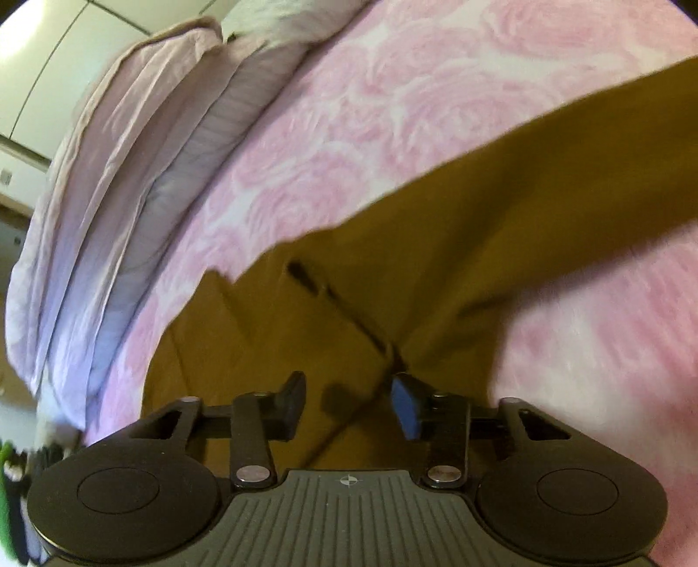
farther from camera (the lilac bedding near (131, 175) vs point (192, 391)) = the lilac bedding near (131, 175)
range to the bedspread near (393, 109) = 0.23 metres
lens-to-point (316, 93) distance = 0.31 metres
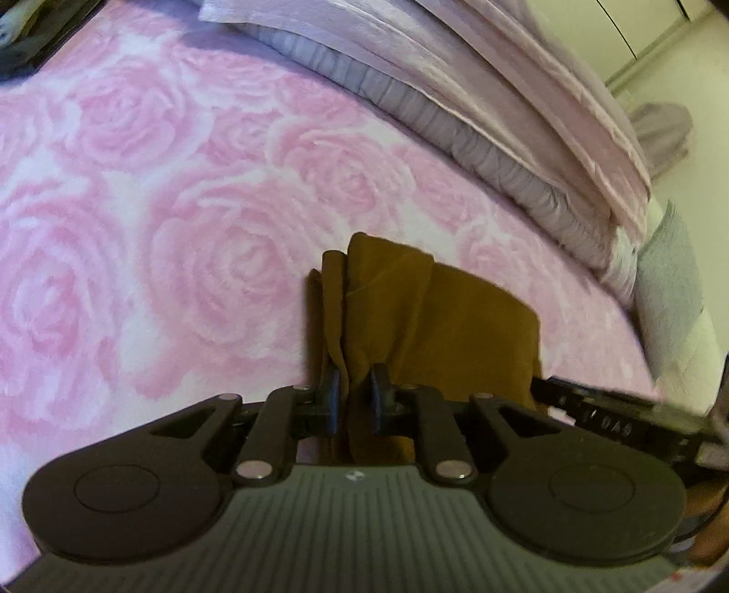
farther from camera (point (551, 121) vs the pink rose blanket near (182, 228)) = point (551, 121)
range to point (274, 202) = 0.22 metres
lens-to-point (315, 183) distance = 0.25 metres
